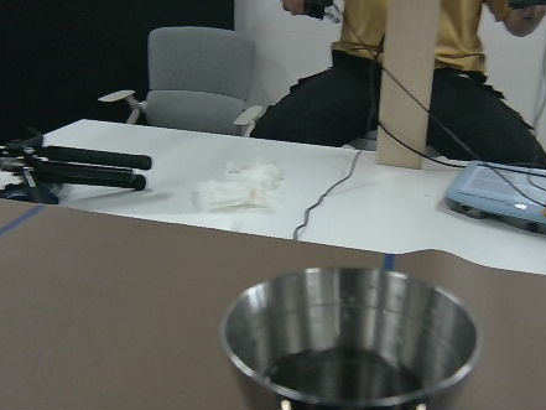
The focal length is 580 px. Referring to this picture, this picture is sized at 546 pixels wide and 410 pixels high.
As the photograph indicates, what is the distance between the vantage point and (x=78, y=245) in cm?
59.0

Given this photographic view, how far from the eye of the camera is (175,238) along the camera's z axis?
24.05 inches

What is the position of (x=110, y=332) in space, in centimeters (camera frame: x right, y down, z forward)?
(-12.7, 10.0, 45.8)

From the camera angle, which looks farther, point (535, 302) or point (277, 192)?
point (277, 192)

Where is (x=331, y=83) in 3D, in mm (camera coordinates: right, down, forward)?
(146, -303, 1431)

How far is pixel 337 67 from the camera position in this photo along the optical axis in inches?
59.49

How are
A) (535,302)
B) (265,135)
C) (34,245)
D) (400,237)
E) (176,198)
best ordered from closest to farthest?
(535,302) → (34,245) → (400,237) → (176,198) → (265,135)

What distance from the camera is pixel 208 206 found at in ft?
3.10

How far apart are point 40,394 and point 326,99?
1.11 m

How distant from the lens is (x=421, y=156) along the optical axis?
1.15 m

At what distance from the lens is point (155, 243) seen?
0.60 meters

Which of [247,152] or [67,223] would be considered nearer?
[67,223]

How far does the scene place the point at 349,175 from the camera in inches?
43.82

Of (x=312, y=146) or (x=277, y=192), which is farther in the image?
(x=312, y=146)

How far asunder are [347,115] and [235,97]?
3.148ft

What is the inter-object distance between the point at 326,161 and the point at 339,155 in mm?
53

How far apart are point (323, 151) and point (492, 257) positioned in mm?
518

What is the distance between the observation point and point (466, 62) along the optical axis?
1.49 metres

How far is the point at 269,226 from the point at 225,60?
146.0 centimetres

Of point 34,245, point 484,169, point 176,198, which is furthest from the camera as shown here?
point 484,169

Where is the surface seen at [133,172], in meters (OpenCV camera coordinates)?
(-0.234, -0.054, 0.976)

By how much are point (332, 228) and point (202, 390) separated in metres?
0.52

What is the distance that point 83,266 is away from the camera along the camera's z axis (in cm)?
55.1
